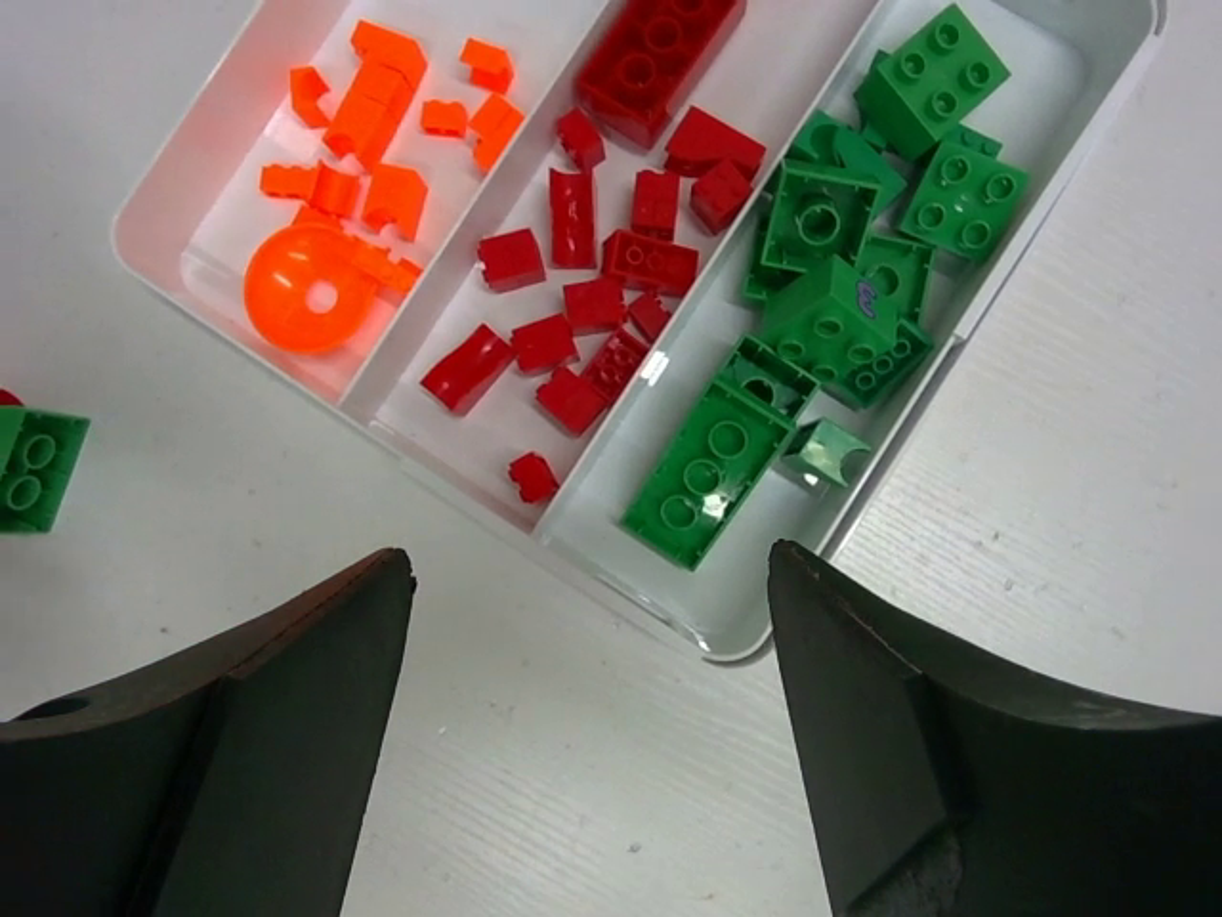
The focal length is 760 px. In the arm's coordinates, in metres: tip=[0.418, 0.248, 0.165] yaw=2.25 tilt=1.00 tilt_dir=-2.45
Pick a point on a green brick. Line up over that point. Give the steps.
Green brick: pixel (41, 444)
Where the gripper would land: (610, 559)
Offset right in the image ≈ -0.212 m
Offset up in the image ≈ 0.044 m
Image right, in the arm's axes = (cos(yaw), sin(yaw)) = (cos(2.25), sin(2.25)) = (-0.628, 0.778)
Image up, in the arm's axes = (-sin(yaw), cos(yaw)) = (-0.778, -0.628)
Move = offset right · image right + offset up · image up = -0.212 · (-0.628, 0.778) + 0.044 · (-0.778, -0.628) = (0.099, -0.193) m
New position = tip + move = (0.418, 0.248) + (0.099, -0.193) = (0.517, 0.055) m
Length of the move = √(0.099² + (-0.193)²) = 0.217 m
Lined up before the move (within 0.02 m)? 0.217 ≥ 0.02, so no
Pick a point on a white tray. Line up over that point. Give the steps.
White tray: pixel (193, 220)
Where the gripper would land: (610, 559)
Offset right in the image ≈ -0.159 m
Offset up in the image ≈ 0.131 m
Image right, in the arm's axes = (cos(yaw), sin(yaw)) = (cos(2.25), sin(2.25)) = (-0.628, 0.778)
Image up, in the arm's axes = (-sin(yaw), cos(yaw)) = (-0.778, -0.628)
Move = offset right · image right + offset up · image up = -0.159 · (-0.628, 0.778) + 0.131 · (-0.778, -0.628) = (-0.002, -0.206) m
New position = tip + move = (0.418, 0.248) + (-0.002, -0.206) = (0.416, 0.042) m
Length of the move = √((-0.002)² + (-0.206)²) = 0.206 m
Lined up before the move (within 0.02 m)? 0.206 ≥ 0.02, so no
